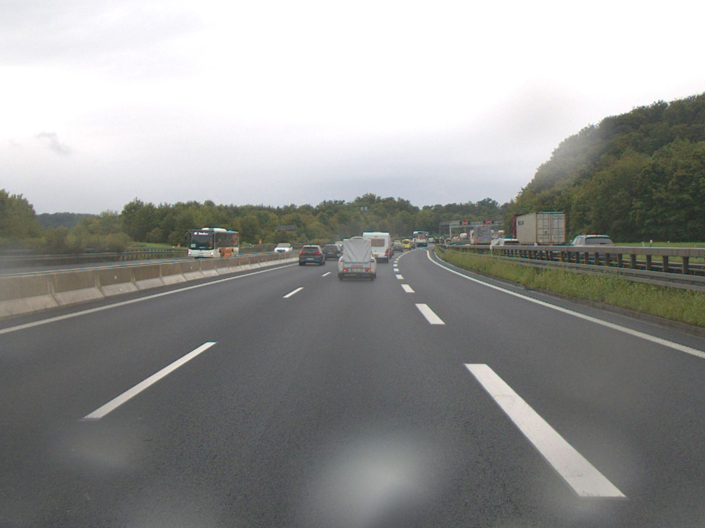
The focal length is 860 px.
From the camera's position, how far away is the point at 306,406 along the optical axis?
326 inches

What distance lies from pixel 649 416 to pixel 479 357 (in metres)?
4.21

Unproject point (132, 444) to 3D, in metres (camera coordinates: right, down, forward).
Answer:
(-1.71, 1.34, 6.74)

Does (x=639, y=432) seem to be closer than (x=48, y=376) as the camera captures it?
Yes

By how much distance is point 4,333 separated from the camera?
15.1 m

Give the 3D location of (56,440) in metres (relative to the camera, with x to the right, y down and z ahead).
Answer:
(-2.32, 1.32, 6.79)

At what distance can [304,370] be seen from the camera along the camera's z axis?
10626mm

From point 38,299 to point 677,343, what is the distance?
13.6 metres

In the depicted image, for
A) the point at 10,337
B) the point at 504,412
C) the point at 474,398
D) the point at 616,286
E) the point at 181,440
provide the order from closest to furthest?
the point at 181,440 → the point at 504,412 → the point at 474,398 → the point at 10,337 → the point at 616,286

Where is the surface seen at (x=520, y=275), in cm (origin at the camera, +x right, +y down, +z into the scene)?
(734, 48, 3716)

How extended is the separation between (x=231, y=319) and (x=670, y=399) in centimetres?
1092

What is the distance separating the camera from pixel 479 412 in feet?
26.3

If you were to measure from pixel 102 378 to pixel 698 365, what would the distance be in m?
7.68

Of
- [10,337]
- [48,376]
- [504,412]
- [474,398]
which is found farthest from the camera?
[10,337]

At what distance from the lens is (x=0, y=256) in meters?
52.9

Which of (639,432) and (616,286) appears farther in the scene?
(616,286)

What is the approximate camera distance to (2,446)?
6530 mm

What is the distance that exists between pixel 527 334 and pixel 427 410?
770cm

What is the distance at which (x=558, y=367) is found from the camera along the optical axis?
1099 centimetres

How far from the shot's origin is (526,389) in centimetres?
927

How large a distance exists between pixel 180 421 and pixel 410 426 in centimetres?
201

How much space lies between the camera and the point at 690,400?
8683mm

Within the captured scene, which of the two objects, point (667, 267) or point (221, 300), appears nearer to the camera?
point (667, 267)
